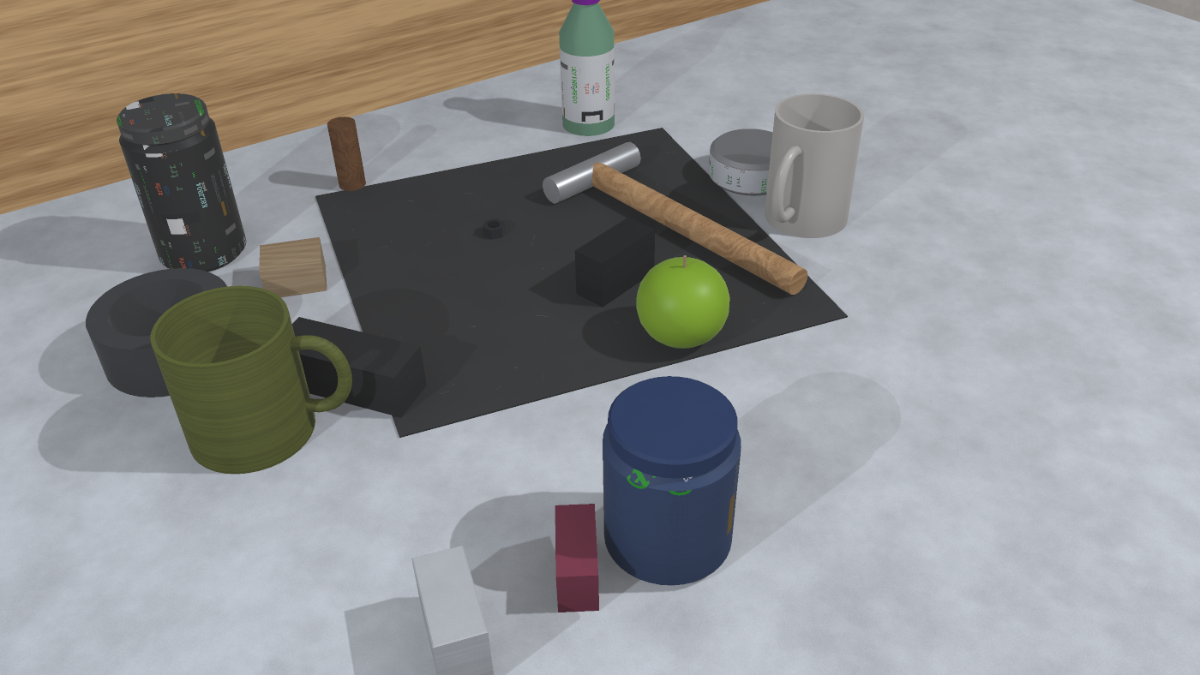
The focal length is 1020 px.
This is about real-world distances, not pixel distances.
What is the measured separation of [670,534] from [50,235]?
71.8 cm

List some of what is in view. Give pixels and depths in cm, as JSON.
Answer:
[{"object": "block", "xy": [293, 267], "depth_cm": 88.5}]

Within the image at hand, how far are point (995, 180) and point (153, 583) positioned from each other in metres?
0.85

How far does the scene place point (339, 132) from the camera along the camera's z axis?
100.2 centimetres

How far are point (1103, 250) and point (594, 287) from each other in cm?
47.5

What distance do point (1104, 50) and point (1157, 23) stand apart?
13.8 centimetres

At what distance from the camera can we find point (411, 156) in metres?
1.10

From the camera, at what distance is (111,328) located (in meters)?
0.79

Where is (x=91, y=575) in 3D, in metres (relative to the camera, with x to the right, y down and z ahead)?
(-0.329, 0.154, 0.661)

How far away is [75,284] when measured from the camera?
36.24 inches

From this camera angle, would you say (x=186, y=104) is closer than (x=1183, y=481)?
No

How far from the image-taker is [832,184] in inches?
36.63

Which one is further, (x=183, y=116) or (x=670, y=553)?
(x=183, y=116)

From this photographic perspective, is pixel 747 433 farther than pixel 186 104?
No

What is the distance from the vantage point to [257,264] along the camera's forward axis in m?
0.94

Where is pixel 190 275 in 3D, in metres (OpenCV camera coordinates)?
(-0.338, -0.051, 0.845)

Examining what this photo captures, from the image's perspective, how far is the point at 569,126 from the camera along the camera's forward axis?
1137 mm

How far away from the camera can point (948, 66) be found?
126.8 centimetres
